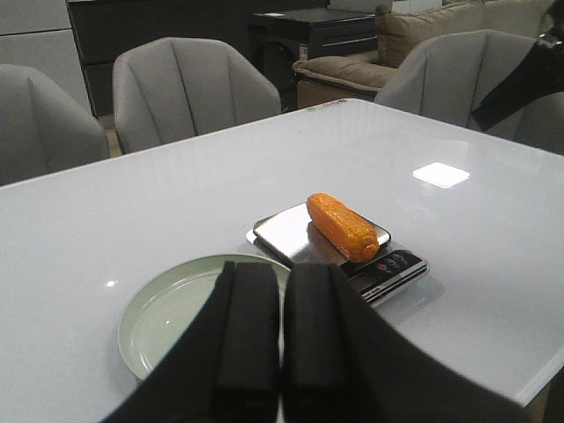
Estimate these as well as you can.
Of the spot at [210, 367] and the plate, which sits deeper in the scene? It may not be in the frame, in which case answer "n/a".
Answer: the plate
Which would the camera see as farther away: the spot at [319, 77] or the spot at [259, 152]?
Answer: the spot at [319, 77]
